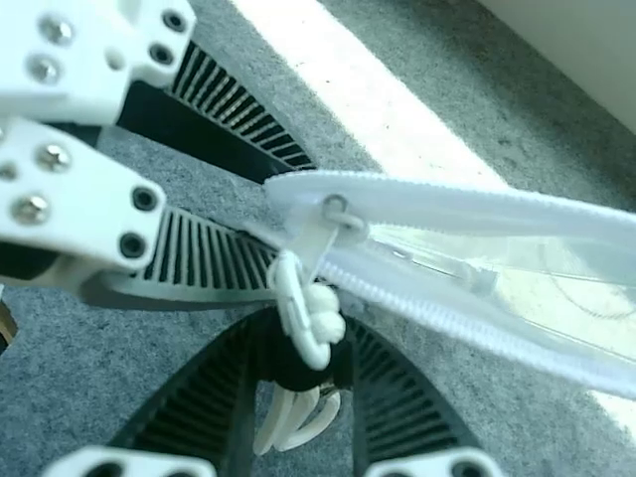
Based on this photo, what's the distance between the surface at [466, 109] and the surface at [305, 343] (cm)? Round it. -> 35
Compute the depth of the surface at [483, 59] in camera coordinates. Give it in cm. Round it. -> 44
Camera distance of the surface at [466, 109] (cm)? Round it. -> 40
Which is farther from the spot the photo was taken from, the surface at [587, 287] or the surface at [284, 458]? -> surface at [587, 287]
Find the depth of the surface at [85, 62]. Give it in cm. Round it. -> 9
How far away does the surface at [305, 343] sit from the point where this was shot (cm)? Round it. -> 10
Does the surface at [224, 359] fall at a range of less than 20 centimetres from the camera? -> yes
